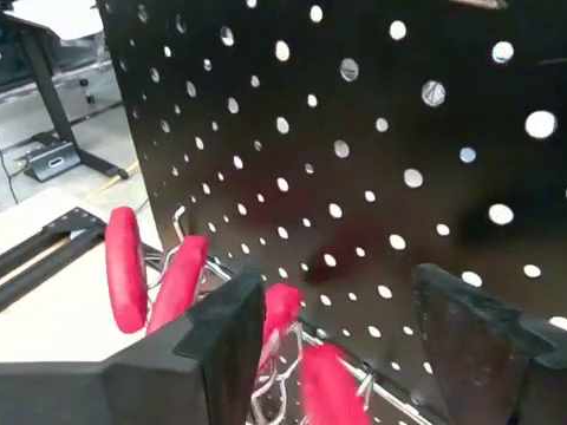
Can you measure the surface at (359, 268) to the surface at (275, 60)? A rough figure will do.
Roughly 8 centimeters.
What distance separates the surface at (129, 222) from the surface at (369, 341)? A rough figure will do.
Roughly 13 centimeters.
Is the camera more than 10 centimeters away from the surface at (536, 38)?
No.
Which is more close to camera, the surface at (359, 268) or the surface at (129, 222)?
The surface at (359, 268).
Give me the depth of the surface at (438, 182). A rough figure will do.
Roughly 10 centimeters.
